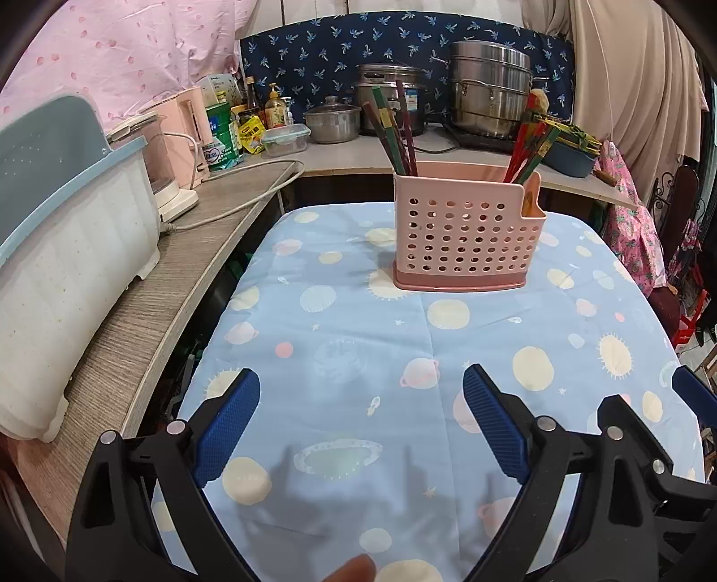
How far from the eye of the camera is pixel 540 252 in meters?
0.382

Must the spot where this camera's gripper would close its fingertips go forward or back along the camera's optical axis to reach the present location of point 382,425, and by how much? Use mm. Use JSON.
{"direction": "forward", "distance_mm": 92}

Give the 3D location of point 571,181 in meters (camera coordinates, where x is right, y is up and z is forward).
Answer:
(0.625, 0.322, 0.588)

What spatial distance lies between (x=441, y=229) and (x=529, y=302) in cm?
15.6

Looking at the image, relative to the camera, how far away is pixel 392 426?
220 millimetres

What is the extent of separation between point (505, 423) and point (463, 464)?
166 mm

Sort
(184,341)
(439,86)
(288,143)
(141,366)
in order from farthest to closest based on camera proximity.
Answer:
(439,86)
(288,143)
(184,341)
(141,366)

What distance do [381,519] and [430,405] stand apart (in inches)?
4.47

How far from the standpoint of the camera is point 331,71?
2.869 feet

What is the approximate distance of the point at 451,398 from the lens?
0.234 meters

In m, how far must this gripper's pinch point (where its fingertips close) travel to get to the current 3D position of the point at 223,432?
0.073

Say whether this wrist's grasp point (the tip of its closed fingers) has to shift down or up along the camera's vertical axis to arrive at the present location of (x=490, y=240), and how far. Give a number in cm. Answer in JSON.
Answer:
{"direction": "up", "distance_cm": 9.1}

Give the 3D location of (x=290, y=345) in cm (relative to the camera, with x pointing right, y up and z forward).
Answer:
(-7.5, -6.1, 29.1)

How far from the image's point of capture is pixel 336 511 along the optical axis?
0.168 meters

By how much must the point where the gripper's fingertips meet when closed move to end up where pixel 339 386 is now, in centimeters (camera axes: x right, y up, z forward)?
(-1.9, -5.8, 12.3)

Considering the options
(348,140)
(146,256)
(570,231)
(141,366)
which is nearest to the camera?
(141,366)

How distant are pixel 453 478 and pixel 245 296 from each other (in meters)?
0.326

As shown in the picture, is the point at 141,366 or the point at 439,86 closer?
the point at 141,366

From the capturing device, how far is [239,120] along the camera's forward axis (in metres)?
0.776

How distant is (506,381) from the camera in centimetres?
23.7

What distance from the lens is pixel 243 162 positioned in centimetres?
73.3

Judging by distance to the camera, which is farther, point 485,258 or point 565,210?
point 565,210

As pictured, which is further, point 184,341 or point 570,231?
point 184,341

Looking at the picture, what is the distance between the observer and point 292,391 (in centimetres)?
25.2

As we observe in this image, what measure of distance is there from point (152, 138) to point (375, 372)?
605 mm

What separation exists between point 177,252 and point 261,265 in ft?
0.440

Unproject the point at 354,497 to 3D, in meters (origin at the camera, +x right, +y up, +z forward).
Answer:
(-0.004, -0.167, 0.176)
